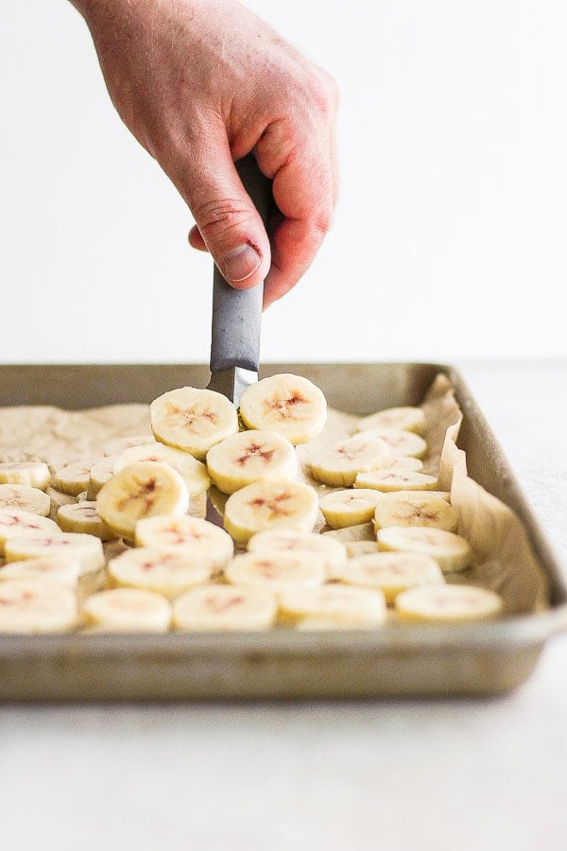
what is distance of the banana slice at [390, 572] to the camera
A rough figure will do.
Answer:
41 cm
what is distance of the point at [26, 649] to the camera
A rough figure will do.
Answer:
36 cm
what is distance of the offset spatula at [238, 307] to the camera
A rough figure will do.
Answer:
50 cm
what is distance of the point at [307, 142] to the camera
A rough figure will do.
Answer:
52 cm
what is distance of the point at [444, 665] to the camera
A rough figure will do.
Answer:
36 cm
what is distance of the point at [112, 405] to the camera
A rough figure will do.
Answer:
59 cm
